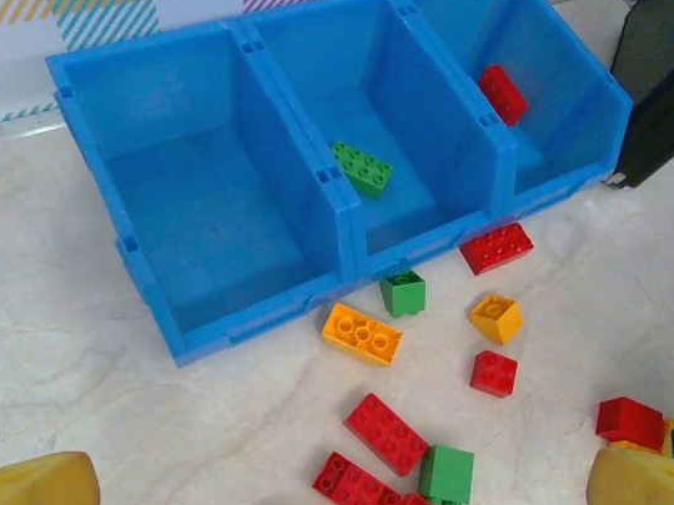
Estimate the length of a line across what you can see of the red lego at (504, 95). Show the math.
Actual size: about 6.9 cm
Edge pixels: (486, 69), (521, 119)
Size in the image = sqrt((521 - 486)^2 + (119 - 69)^2) = 61 px
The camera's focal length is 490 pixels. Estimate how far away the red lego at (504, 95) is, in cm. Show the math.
Depth = focal length * actual size / size in the image = 490 * 6.9 / 61 = 55.4 cm
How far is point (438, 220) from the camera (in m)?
0.49
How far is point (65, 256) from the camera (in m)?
0.42
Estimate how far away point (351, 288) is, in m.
0.41
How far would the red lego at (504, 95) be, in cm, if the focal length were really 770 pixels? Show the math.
Depth = focal length * actual size / size in the image = 770 * 6.9 / 61 = 87.1 cm
